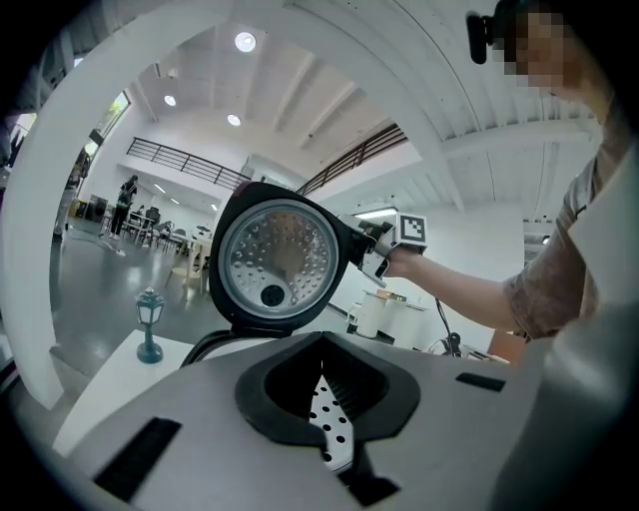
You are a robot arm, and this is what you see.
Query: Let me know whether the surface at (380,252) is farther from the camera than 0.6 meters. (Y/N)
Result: N.
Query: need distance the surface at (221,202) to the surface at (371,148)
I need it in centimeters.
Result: About 564 centimeters.
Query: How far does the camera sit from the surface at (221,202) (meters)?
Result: About 5.21 meters.
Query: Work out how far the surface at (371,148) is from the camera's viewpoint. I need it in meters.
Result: About 2.48 meters.
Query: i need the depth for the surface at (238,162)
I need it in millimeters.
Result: About 5194 millimeters.
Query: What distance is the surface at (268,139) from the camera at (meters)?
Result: About 5.53 meters.
